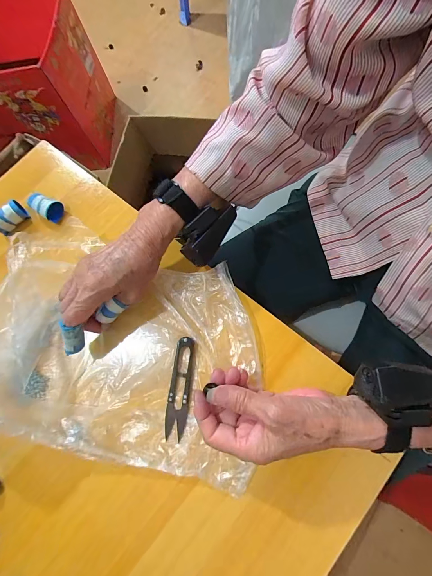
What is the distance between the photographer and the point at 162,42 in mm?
1203

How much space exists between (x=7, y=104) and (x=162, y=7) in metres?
0.919

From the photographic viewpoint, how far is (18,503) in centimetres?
28.2

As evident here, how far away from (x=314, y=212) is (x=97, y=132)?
0.955 meters

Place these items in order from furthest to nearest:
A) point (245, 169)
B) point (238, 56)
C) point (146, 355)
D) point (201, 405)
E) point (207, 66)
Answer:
point (207, 66)
point (238, 56)
point (146, 355)
point (245, 169)
point (201, 405)

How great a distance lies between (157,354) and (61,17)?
0.931 meters

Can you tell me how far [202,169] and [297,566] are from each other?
1.233 ft

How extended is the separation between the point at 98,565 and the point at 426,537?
0.755 meters

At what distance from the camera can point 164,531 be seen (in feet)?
0.879

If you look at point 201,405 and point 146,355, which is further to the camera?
point 146,355

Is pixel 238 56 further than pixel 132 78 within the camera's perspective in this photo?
No

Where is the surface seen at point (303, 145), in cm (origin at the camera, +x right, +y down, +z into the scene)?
(8.7, -14.2, 28.0)

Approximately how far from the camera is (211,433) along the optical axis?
0.247 meters

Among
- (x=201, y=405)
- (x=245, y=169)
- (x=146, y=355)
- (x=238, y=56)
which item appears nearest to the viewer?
(x=201, y=405)

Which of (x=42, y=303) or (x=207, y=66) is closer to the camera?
(x=42, y=303)

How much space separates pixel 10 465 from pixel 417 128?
52.4 cm

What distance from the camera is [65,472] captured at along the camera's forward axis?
0.286 metres

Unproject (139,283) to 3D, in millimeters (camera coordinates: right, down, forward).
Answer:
(-77, -4, 284)

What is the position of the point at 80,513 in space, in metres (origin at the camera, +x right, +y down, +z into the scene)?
(-0.133, 0.219, 0.274)

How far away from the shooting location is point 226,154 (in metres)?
0.273

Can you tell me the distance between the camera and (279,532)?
25.7cm

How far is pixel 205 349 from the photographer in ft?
1.005

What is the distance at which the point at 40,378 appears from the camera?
0.315 meters
